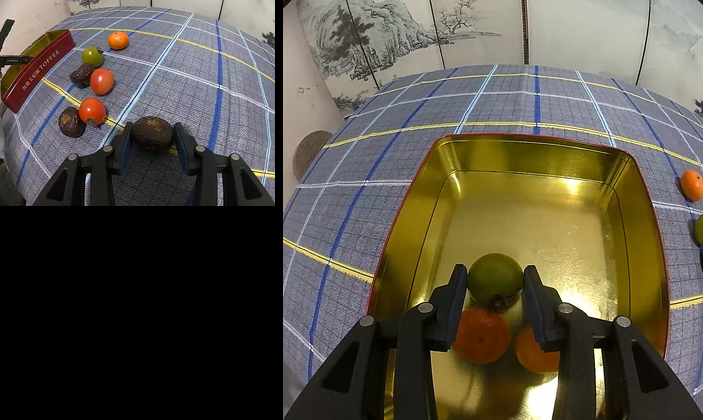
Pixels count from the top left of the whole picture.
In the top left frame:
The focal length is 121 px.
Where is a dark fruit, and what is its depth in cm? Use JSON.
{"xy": [152, 135], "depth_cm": 9.6}
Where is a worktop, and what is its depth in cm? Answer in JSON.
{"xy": [193, 79], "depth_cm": 16.9}
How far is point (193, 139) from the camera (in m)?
0.090
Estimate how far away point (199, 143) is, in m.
0.114
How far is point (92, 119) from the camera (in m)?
0.109
